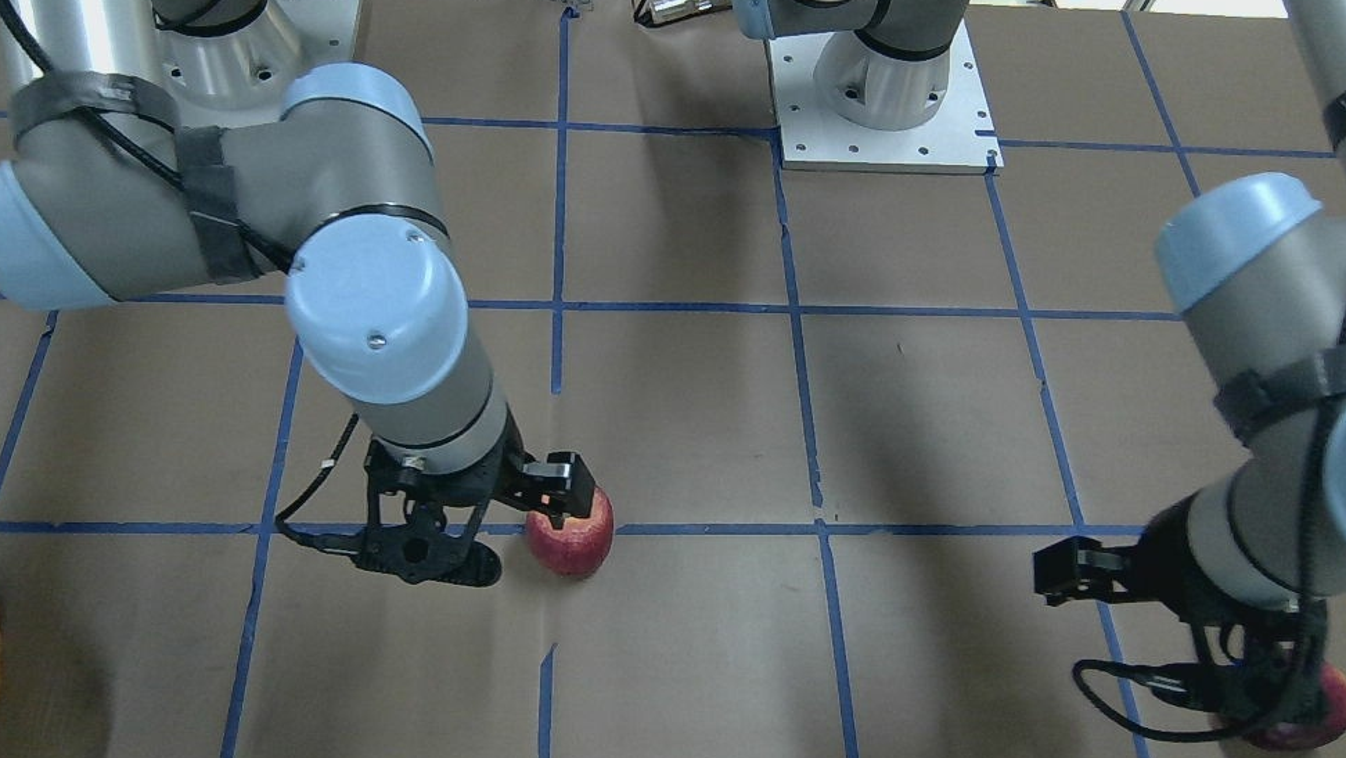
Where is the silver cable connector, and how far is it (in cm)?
(673, 6), 117.5 cm
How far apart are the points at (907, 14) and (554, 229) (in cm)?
41.8
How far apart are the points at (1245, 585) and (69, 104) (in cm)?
62.8
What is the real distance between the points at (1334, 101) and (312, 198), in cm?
54.7
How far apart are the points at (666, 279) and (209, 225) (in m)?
0.576
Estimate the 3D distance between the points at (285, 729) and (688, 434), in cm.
42.2
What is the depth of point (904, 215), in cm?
104.7
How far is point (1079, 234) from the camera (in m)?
1.047
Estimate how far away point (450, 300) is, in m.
0.438
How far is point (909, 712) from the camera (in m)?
0.792
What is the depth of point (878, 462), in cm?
90.0
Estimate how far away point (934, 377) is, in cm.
95.2
